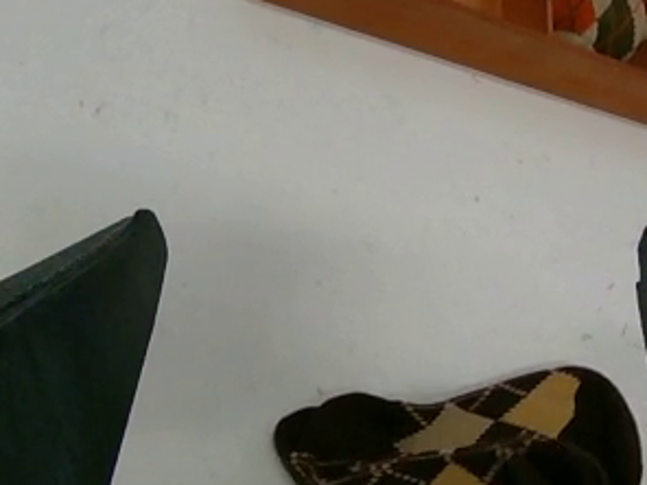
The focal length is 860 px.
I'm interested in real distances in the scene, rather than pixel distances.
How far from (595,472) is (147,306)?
0.696 feet

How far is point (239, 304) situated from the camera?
40.5 cm

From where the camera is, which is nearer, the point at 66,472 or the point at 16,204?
the point at 66,472

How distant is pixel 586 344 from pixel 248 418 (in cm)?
20.4

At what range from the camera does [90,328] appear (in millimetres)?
126

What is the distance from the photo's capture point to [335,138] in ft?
1.466

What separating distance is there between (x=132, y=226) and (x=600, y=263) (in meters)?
0.410

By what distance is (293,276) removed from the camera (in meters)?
0.419

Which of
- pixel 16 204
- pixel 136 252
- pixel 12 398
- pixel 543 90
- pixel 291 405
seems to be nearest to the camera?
pixel 12 398

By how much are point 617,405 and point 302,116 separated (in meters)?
0.225

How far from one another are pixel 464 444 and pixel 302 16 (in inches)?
9.20

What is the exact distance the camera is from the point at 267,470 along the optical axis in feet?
1.292

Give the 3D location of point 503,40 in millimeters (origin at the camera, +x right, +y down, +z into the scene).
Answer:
(101, -113, 465)

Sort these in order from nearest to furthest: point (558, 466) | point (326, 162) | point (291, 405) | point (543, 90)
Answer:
point (558, 466) < point (291, 405) < point (326, 162) < point (543, 90)

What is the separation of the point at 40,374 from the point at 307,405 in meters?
0.303

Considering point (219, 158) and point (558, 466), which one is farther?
point (219, 158)

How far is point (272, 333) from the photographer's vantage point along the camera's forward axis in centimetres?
40.8

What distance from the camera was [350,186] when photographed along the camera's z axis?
0.444 meters

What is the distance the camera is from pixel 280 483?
395mm

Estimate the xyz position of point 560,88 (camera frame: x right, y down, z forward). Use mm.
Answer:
(147, -95, 512)

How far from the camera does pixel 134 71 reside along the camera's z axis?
16.08 inches

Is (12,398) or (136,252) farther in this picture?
(136,252)

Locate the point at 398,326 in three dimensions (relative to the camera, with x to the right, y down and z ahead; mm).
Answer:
(39, 42, 437)
